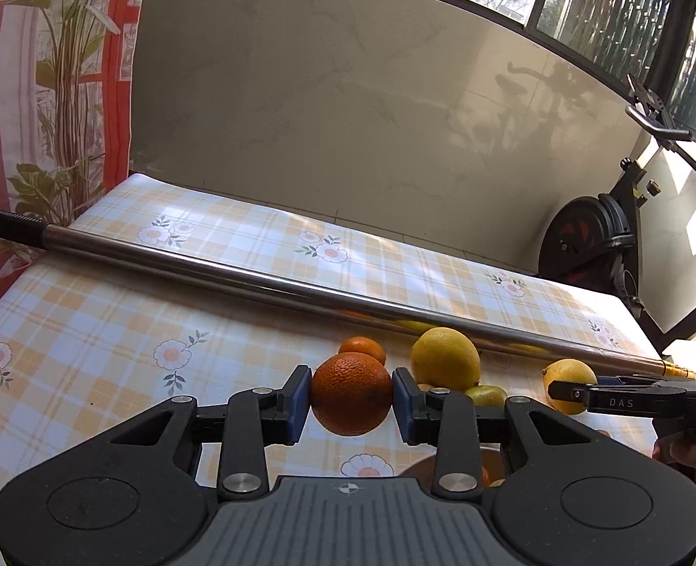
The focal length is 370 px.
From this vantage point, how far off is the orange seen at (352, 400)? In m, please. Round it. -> I'd say 0.13m.
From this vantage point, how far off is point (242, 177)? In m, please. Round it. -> I'd say 1.44m.
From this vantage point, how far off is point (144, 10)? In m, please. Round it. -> I'd say 0.99m.
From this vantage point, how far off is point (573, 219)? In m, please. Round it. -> I'd say 1.25m.
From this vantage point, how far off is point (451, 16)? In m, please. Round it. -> I'd say 1.03m.
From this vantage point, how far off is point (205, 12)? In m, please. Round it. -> I'd say 1.03m.
